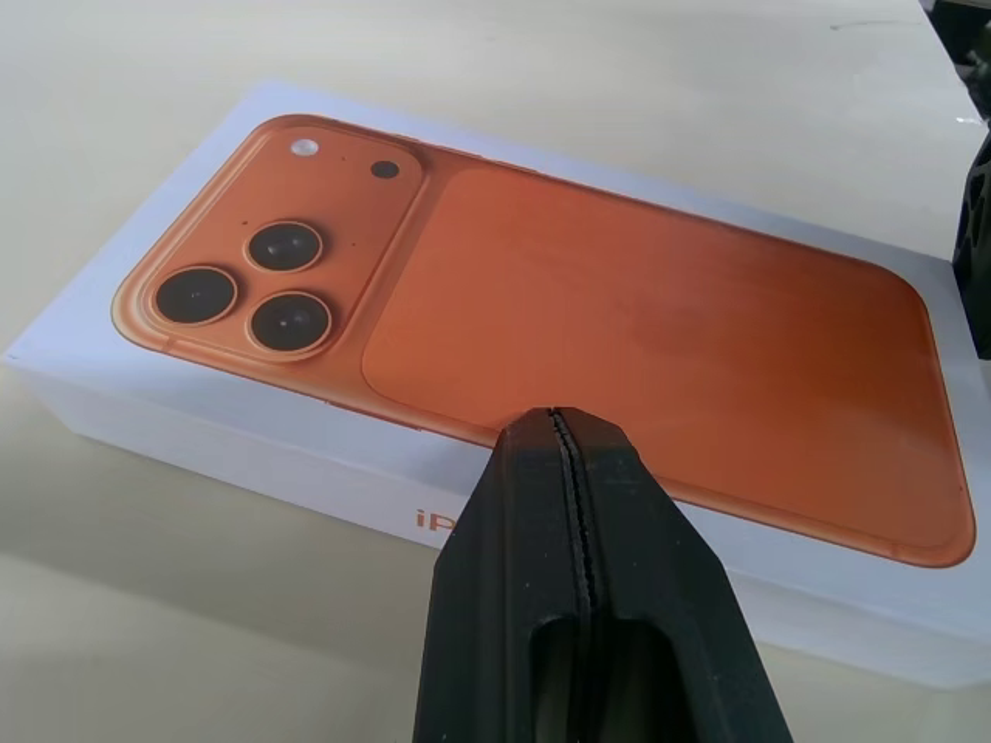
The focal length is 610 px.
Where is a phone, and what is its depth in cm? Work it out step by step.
Location: (418, 285)
Edges: (178, 218), (953, 431)
Apparent size = √((953 − 178)² + (431 − 218)²) = 804 px
Real size ≈ 15.6 cm
Depth = focal length × real size / apparent size = 610 × 15.6 / 804 = 11.8 cm
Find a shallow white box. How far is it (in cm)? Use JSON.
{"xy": [861, 610], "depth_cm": 9.0}
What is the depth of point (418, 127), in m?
0.151
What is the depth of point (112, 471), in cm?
11.9
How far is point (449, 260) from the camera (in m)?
0.125
